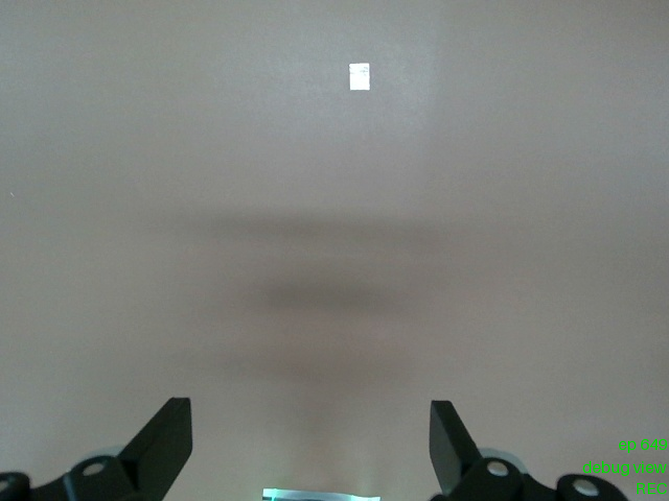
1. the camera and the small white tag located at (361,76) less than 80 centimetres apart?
yep
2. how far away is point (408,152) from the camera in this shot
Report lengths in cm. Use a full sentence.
Along the camera's viewing axis, point (408,152) is 51.6 centimetres out.
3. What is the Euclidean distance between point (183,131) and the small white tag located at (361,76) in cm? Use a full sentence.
A string stretched from point (183,131) to the small white tag located at (361,76) would measure 23.3 centimetres.
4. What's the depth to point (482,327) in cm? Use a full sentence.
From the lens, point (482,327) is about 58.4 centimetres away.
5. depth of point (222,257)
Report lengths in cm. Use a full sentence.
The camera sees point (222,257) at a depth of 55.6 centimetres.
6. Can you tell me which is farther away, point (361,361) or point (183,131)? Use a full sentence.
Out of point (361,361) and point (183,131), the one further from the camera is point (361,361).
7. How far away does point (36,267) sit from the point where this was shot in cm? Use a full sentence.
Relative to the camera, point (36,267) sits at a depth of 56.0 centimetres.
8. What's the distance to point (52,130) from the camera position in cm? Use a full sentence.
Point (52,130) lies at roughly 50.9 centimetres from the camera.
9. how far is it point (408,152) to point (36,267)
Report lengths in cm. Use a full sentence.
The direct distance between point (408,152) and point (36,267) works out to 53.5 centimetres.
